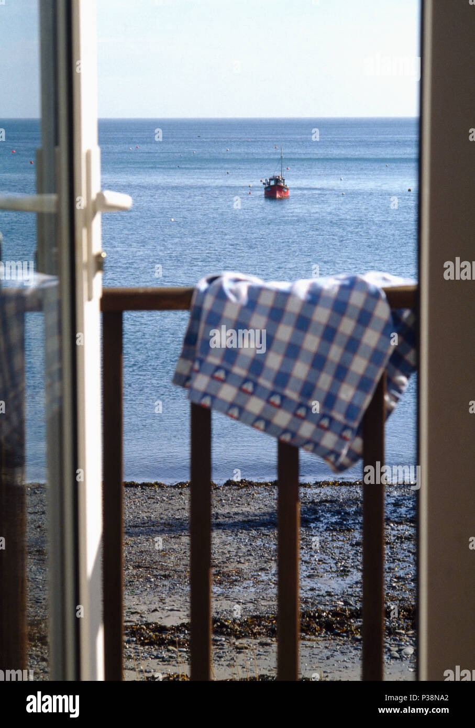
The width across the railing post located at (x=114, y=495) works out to 6 centimeters.
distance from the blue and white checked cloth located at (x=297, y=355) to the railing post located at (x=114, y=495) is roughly 67 centimeters
